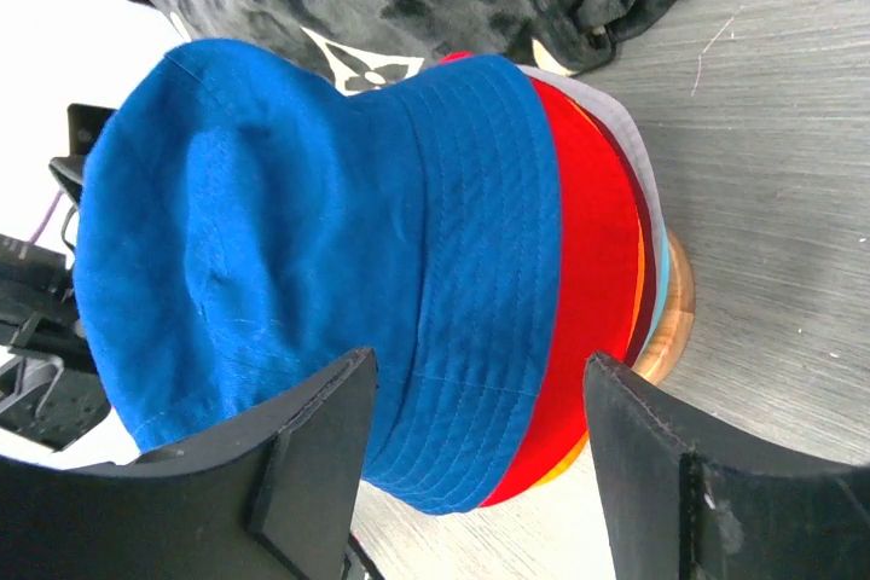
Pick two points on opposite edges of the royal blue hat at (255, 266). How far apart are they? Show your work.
Real size ≈ 17.0 cm
Edges: (77, 251), (557, 293)
Apparent size = √((557 − 77)² + (293 − 251)²) = 482 px
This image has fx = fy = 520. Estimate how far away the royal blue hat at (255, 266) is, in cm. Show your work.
Depth = focal length × real size / apparent size = 520 × 17.0 / 482 = 18.3 cm
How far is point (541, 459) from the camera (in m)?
0.21
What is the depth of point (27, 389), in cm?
37.6
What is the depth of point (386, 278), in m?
0.18
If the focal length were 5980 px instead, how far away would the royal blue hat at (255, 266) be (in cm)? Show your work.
Depth = focal length × real size / apparent size = 5980 × 17.0 / 482 = 210.9 cm
